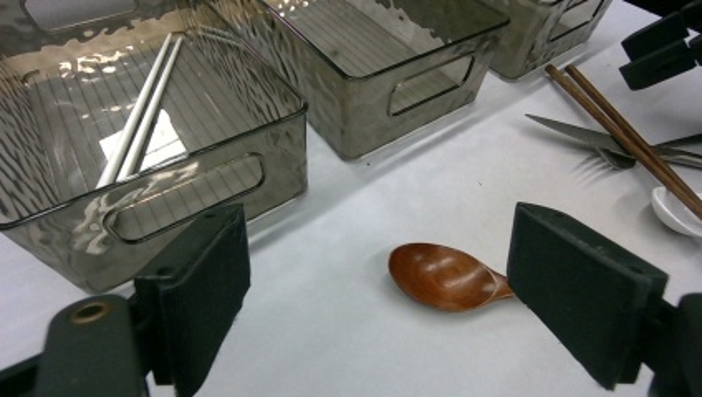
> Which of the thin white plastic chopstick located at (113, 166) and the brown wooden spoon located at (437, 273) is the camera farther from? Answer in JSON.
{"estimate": "thin white plastic chopstick"}
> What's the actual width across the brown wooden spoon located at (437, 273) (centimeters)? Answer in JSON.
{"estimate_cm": 3.6}
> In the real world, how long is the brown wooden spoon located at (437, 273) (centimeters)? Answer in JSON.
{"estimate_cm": 7.4}
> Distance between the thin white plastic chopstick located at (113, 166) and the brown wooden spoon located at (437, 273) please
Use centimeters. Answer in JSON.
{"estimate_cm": 23.4}
